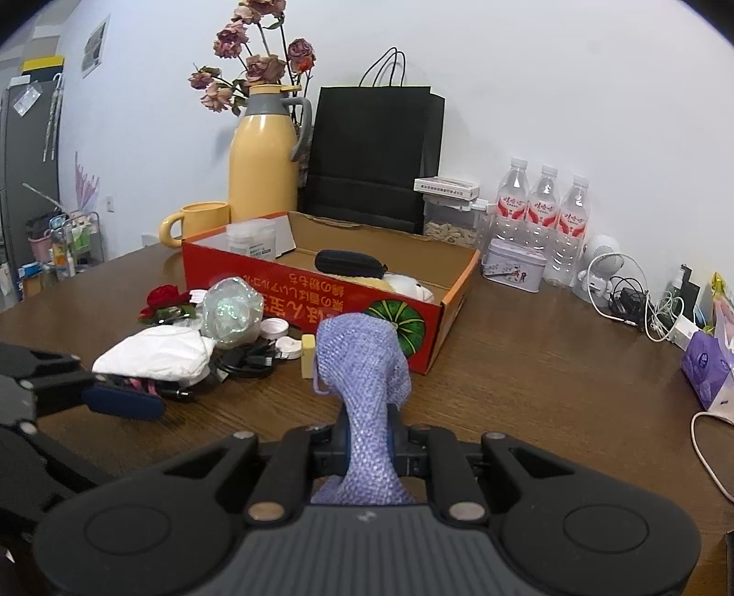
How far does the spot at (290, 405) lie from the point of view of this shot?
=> 25.1 cm
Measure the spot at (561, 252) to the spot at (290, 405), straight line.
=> 56.7 cm
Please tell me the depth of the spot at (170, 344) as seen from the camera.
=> 24.5 cm
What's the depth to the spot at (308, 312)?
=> 32.4 cm
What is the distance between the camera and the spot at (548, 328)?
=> 42.2 cm
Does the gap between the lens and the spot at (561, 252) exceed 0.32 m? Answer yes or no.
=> yes
